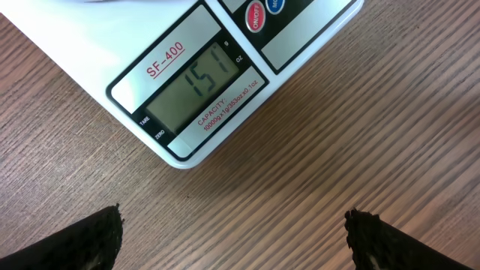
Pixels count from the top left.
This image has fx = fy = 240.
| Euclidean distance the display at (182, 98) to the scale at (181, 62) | 18 mm |
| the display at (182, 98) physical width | 19 mm |
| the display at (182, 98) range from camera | 130 mm |
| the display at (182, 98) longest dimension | 50 mm |
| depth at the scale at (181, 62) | 125 mm |
